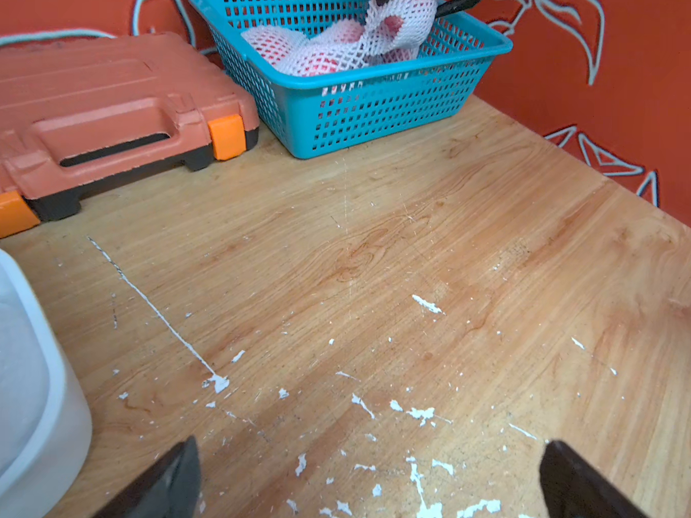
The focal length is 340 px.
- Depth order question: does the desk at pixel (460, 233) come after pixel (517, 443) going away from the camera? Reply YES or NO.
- YES
